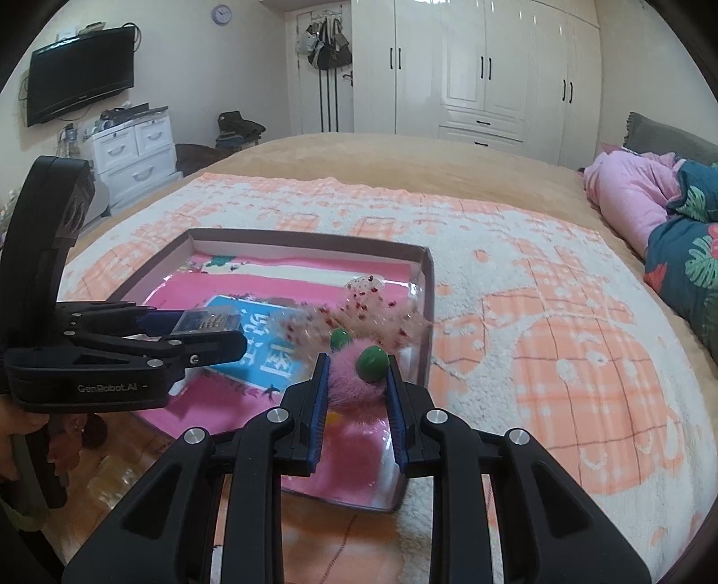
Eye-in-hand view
Question: How far back from the lens is the orange-and-white blanket at 539,315? Roughly is fine.
Answer: About 227 mm.

Question: How far do you reckon the spot at pixel 251,88 is from the orange-and-white blanket at 539,315? Roughly is fine.
Answer: About 3020 mm.

Question: Depth reading at the spot at pixel 198,138? Roughly is fine.
Answer: About 1710 mm.

Question: Measure how far the spot at pixel 398,194 and the spot at pixel 498,258 are from each other. Roughly is fine.
Answer: About 239 mm.

Question: distance from camera to the spot at pixel 398,194? Roughly is fine.
Answer: About 473 mm.

Question: What's the z-distance of the spot at pixel 498,258 from the camera? Roughly is fine.
Answer: About 304 mm.

